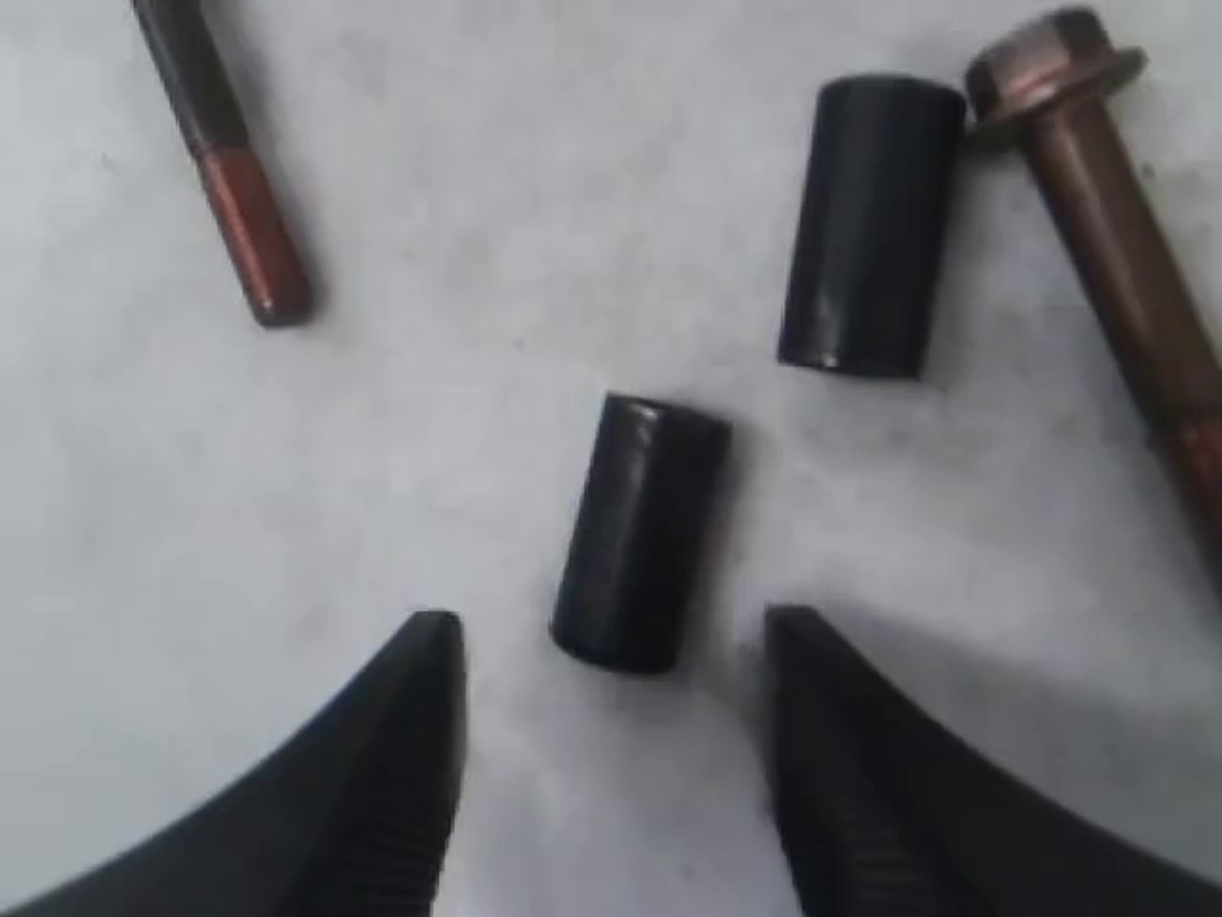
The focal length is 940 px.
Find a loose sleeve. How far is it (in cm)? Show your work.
Position in the image: (640, 533)
Edges: (608, 670), (672, 404)
Apparent span = sqrt((672 - 608)^2 + (670 - 404)^2) = 274 px
Real span ≈ 3.4 cm
Depth = focal length * real span / apparent span = 940 * 3.4 / 274 = 11.7 cm
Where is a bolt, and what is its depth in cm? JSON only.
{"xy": [1117, 230], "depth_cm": 10.6}
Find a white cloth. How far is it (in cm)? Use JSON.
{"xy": [442, 383], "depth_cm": 14.3}
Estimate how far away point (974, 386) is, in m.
0.120
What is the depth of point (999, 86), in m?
0.105
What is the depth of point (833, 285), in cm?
11.0
